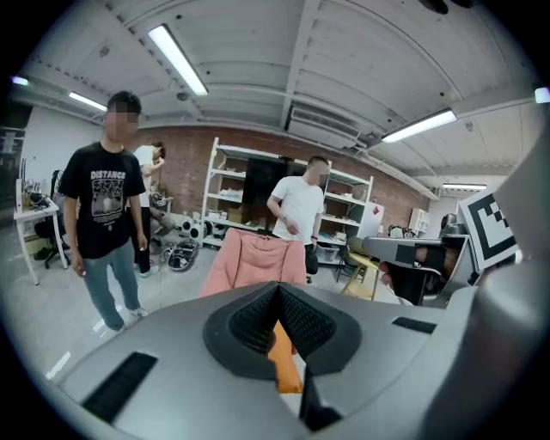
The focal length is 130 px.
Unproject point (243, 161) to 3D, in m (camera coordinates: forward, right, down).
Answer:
(2.495, -0.658, -1.163)

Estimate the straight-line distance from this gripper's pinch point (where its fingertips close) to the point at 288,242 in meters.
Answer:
0.95

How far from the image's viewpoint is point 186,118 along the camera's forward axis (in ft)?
7.04

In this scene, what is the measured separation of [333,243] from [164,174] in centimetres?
409.5

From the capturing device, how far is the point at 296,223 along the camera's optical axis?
115.5 centimetres

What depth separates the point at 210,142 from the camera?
2383 mm

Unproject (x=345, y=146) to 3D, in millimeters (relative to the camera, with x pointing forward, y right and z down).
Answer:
(2280, 1443, -1487)

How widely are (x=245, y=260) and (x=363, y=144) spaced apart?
302.8 cm

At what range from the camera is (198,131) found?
230.7 cm

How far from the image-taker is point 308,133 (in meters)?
2.20

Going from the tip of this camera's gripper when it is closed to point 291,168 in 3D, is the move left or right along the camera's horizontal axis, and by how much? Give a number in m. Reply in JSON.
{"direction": "right", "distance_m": 0.225}

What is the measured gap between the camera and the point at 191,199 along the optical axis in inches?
101.73

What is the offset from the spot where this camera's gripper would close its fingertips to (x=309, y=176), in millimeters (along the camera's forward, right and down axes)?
(990, 294, -426)

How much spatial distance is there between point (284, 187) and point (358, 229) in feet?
6.70

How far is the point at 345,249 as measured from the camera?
2.31 m

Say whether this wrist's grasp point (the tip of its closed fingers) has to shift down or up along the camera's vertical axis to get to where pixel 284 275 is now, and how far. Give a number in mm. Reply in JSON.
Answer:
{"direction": "down", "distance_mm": 365}

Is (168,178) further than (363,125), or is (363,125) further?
(168,178)

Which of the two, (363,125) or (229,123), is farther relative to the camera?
(229,123)

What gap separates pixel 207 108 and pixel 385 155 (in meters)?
4.34

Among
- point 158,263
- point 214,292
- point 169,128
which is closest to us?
point 214,292

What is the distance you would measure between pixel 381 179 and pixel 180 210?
5.16 m

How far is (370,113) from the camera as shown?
144.3 centimetres

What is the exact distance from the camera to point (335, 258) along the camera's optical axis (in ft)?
7.84

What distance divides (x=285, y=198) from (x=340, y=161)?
2.39 meters

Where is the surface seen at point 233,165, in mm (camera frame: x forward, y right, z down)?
(2489, -873, -1096)

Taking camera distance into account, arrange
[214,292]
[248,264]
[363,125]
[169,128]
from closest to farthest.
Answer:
1. [214,292]
2. [248,264]
3. [363,125]
4. [169,128]

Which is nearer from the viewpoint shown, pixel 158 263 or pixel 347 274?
pixel 158 263
